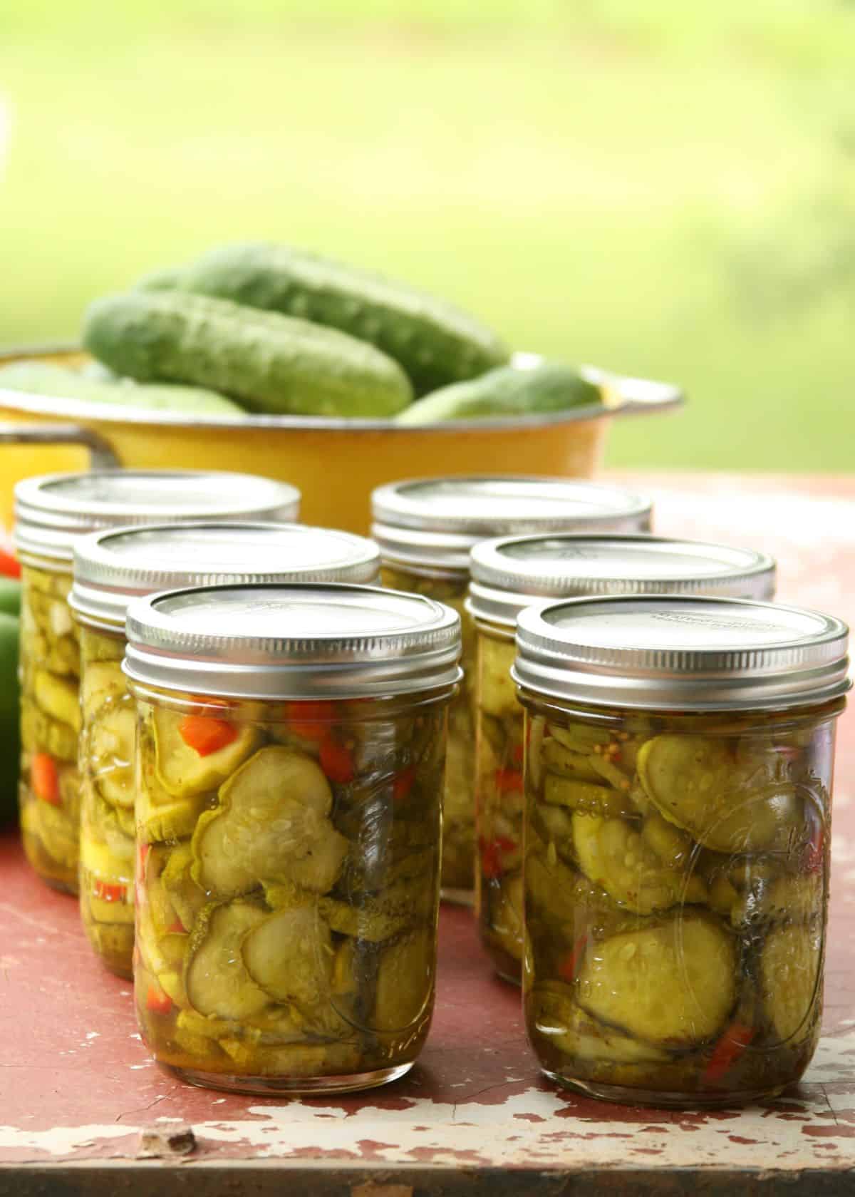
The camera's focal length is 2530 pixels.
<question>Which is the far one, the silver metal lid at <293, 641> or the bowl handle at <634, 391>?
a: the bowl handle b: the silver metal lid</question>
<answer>a: the bowl handle</answer>
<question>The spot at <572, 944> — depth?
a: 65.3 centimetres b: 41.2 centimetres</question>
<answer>a: 65.3 centimetres</answer>
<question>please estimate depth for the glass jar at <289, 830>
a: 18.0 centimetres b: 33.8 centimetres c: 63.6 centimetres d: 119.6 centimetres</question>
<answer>c: 63.6 centimetres</answer>
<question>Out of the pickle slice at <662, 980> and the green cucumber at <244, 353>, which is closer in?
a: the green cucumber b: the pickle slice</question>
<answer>b: the pickle slice</answer>
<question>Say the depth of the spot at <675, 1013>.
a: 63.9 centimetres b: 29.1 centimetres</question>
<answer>a: 63.9 centimetres</answer>
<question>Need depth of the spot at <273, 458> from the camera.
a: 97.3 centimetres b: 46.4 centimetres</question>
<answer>a: 97.3 centimetres</answer>
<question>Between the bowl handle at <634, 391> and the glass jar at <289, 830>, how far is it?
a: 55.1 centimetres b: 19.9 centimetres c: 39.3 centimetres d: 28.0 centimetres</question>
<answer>a: 55.1 centimetres</answer>
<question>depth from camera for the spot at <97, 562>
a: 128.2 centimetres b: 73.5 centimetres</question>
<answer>b: 73.5 centimetres</answer>
